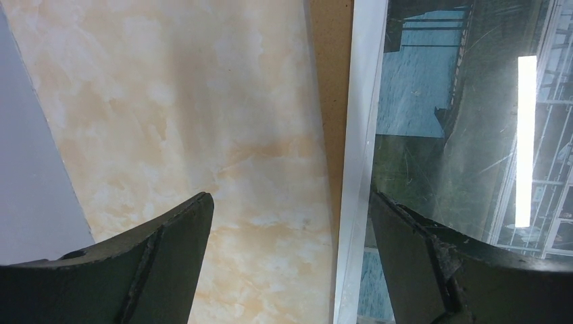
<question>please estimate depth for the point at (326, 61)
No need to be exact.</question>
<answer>14 centimetres</answer>
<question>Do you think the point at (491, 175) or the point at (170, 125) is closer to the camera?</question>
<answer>the point at (491, 175)</answer>
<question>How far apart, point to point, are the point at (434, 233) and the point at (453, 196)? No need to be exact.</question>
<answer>6 centimetres</answer>
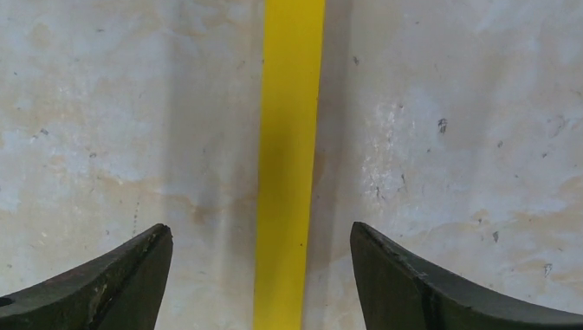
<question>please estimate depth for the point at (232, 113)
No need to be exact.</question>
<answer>15 centimetres</answer>
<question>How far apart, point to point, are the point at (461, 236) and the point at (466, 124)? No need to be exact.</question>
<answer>5 centimetres</answer>
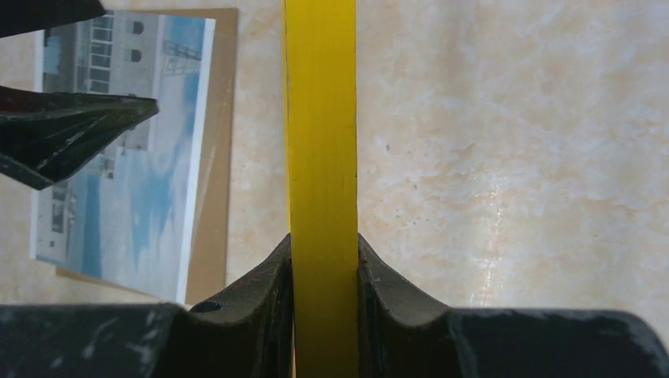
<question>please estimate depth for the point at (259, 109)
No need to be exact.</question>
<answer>44 centimetres</answer>
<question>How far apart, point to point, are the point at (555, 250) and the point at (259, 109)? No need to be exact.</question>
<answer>38 centimetres</answer>
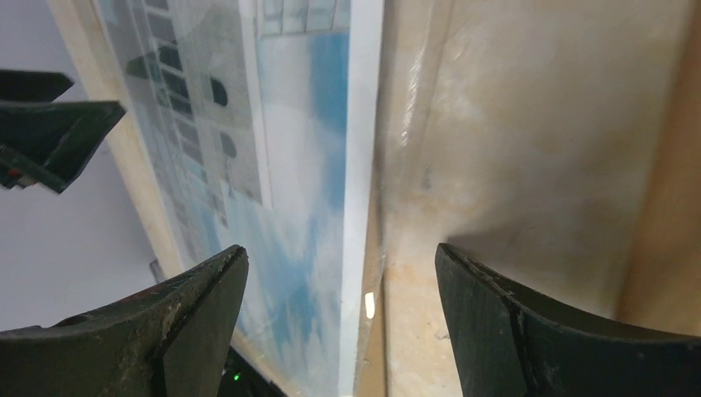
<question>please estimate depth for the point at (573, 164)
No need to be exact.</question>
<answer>10 centimetres</answer>
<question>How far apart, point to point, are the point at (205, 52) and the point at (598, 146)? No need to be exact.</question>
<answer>20 centimetres</answer>
